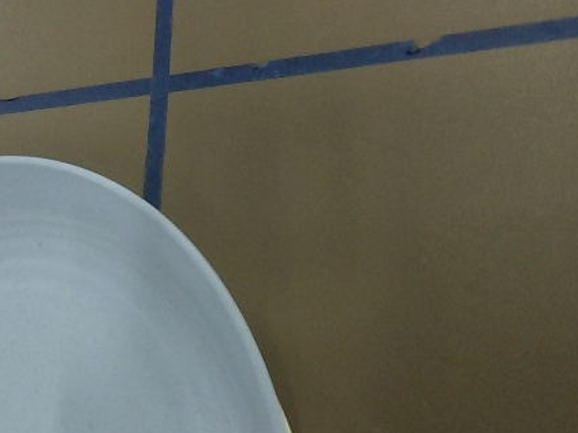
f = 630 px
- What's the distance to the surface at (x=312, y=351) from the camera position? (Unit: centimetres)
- About 26.8 centimetres.
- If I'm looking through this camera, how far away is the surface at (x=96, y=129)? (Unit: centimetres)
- About 32.5 centimetres.
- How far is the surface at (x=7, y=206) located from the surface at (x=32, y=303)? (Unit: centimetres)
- About 3.7 centimetres.
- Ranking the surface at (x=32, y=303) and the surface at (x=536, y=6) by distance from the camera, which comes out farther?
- The surface at (x=536, y=6).
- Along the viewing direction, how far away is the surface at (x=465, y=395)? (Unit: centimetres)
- About 25.0 centimetres.
